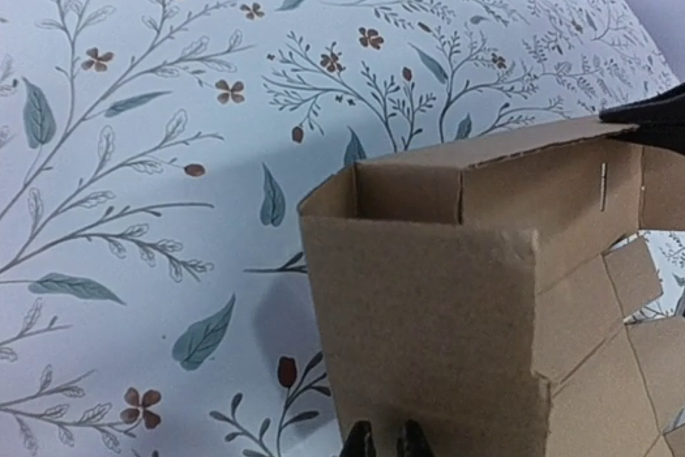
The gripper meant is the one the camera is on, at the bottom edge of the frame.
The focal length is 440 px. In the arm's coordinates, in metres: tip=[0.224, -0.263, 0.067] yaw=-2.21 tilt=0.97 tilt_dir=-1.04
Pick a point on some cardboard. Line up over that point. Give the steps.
Cardboard: at (475, 290)
Spot straight below the gripper: (387, 441)
Error right in the picture ≈ -0.001 m
Error up in the picture ≈ 0.029 m
Picture right, in the arm's axes = (cos(yaw), sin(yaw)) = (cos(-2.21), sin(-2.21)) = (-0.597, -0.803)
Picture up, in the arm's axes = (-sin(yaw), cos(yaw)) = (0.803, -0.597)
Move = error right * picture right + error up * picture up = -0.001 * (-0.597, -0.803) + 0.029 * (0.803, -0.597) = (0.024, -0.017) m
Goal = tip + move = (0.224, -0.263) + (0.024, -0.017) = (0.248, -0.280) m
Length of the move = sqrt(0.024^2 + (-0.017)^2) = 0.029 m
Already lined up (within 0.02 m)? 0.029 >= 0.02, so no
